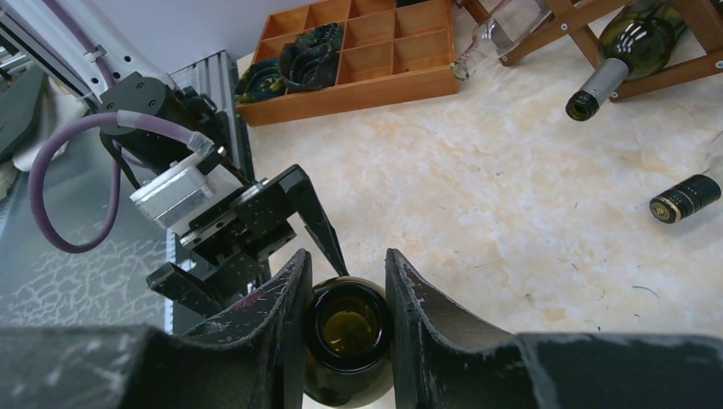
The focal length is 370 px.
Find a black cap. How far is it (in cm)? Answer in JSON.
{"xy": [694, 193], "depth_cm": 33.1}
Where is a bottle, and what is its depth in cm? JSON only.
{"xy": [347, 319], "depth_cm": 11.2}
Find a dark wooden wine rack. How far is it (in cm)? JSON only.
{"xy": [570, 19], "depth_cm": 42.0}
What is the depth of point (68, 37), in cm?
29.9
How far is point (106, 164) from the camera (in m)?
0.687
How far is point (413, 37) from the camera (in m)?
0.558
